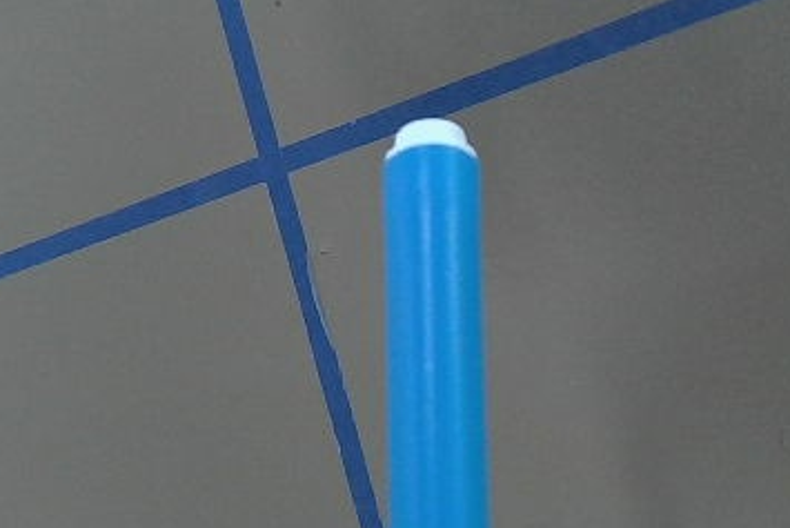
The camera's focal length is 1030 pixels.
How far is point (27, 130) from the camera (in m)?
0.45
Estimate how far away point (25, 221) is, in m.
0.46
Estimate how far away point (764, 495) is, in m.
0.34
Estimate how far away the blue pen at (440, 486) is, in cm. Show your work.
True size ~ 1.3 cm
Edge pixels: (392, 488), (486, 486)
Apparent size = sqrt((486 - 392)**2 + (488 - 486)**2) = 94 px
Depth = focal length * true size / apparent size = 1030 * 1.3 / 94 = 14.2 cm
